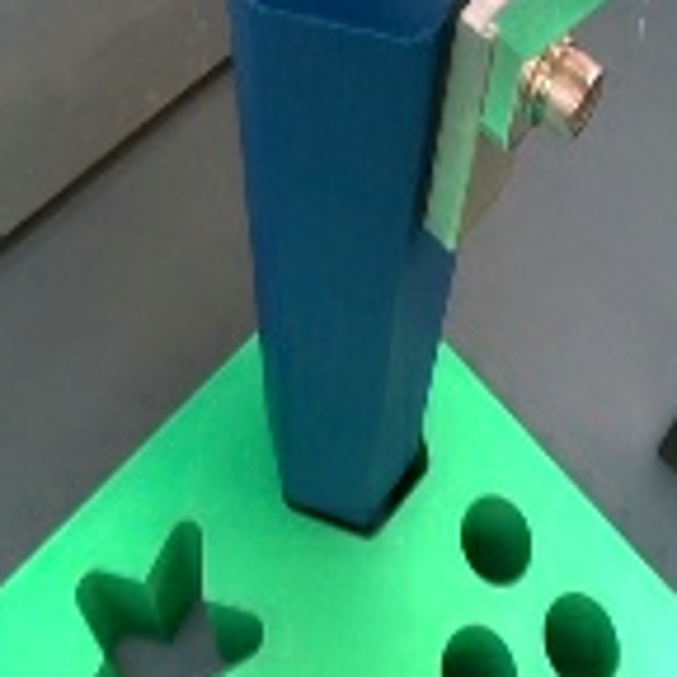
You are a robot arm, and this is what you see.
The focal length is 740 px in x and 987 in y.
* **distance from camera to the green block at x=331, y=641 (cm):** 22
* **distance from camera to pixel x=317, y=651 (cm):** 22
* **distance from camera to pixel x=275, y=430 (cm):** 20
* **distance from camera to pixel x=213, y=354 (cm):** 31
